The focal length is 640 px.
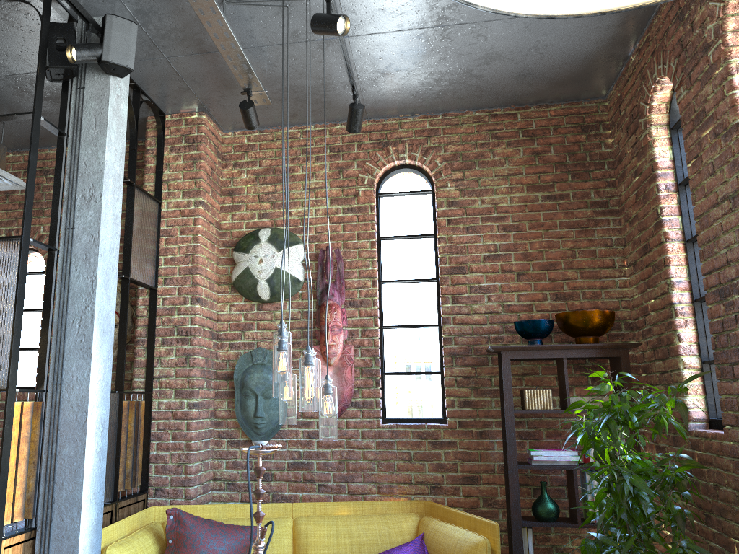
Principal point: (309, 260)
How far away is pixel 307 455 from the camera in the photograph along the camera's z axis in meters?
4.11

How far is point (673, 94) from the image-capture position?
11.1 feet

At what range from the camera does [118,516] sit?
139 inches

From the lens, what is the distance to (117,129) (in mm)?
3248

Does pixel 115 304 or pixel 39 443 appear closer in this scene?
pixel 39 443

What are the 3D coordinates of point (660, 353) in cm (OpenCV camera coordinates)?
(190, 50, 344)

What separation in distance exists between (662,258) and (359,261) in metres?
1.80

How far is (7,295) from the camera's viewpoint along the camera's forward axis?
2782mm

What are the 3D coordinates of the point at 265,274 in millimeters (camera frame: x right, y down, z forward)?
(-291, 94, 4286)

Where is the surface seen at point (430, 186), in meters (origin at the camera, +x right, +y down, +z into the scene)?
(0.85, -0.52, 4.46)

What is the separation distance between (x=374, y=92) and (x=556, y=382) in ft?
7.10

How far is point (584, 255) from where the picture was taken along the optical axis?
4.04 metres

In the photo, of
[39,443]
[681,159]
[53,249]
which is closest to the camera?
[39,443]

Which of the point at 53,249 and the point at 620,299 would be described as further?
the point at 620,299

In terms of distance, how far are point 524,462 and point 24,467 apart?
106 inches

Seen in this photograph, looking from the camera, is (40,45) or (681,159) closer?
(40,45)

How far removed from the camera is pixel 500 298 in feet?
13.4

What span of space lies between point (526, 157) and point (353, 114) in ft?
4.33

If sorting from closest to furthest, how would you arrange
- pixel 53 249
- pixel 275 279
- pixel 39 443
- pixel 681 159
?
pixel 39 443
pixel 53 249
pixel 681 159
pixel 275 279

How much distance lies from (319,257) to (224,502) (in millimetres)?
1722

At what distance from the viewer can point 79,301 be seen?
117 inches

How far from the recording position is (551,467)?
3522 mm

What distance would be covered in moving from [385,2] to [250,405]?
8.39ft
